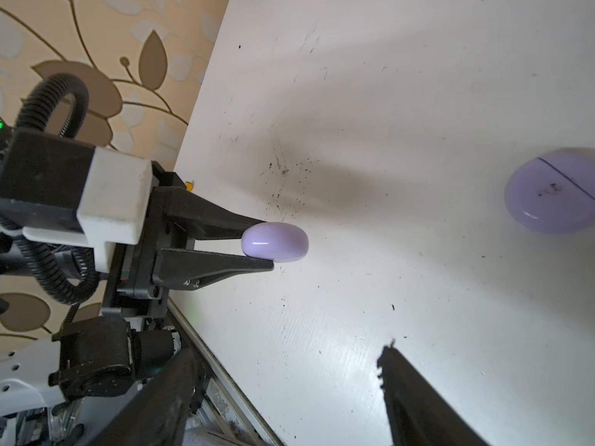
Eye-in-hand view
viewer distance to pixel (x=78, y=289): 15.1 cm
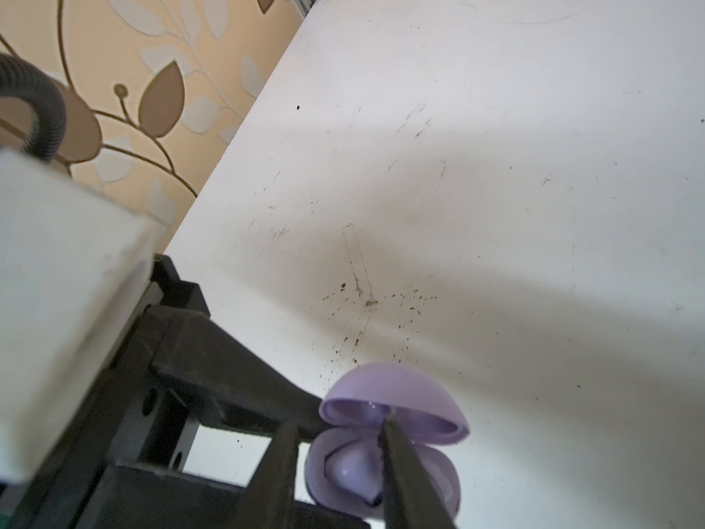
viewer distance to pixel (x=507, y=279): 24.3 cm
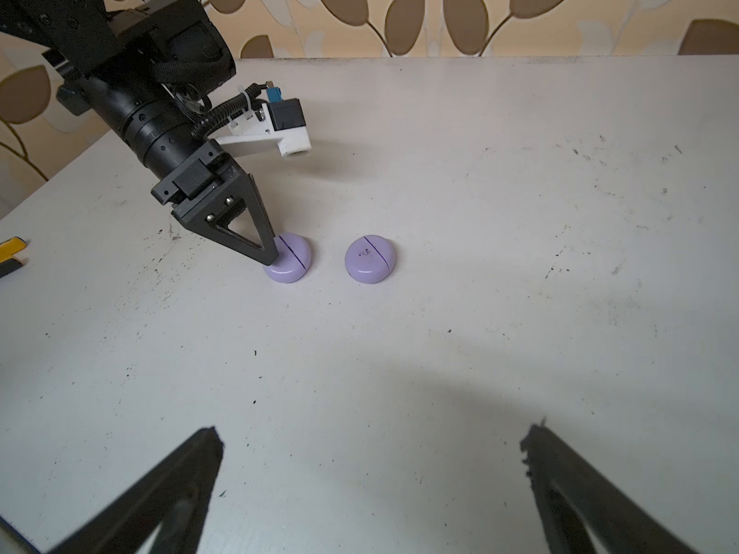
viewer distance to pixel (x=89, y=415): 28.4 cm
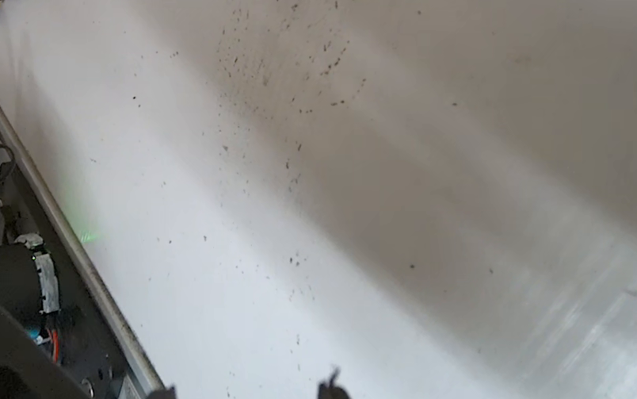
viewer distance to pixel (x=359, y=114): 18.4 cm
